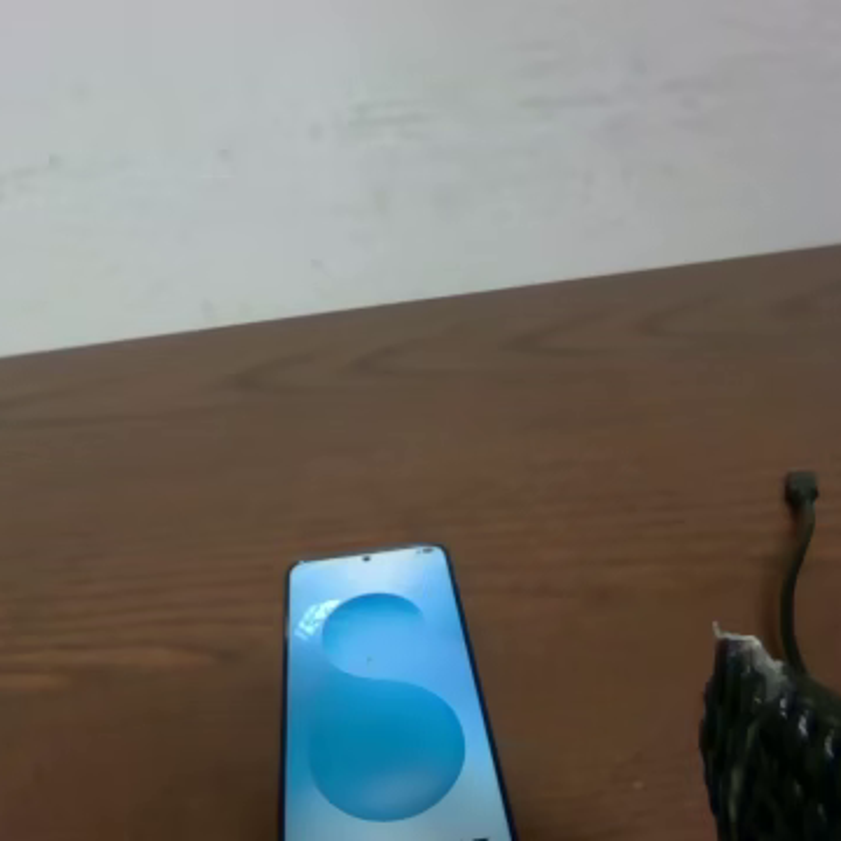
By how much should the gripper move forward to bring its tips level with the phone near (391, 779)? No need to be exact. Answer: It's 0.11 m.
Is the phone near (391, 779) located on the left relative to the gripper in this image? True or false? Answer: false
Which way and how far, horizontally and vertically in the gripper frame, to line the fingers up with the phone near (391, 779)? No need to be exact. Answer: Move 0.01 m to the right and 0.15 m down.
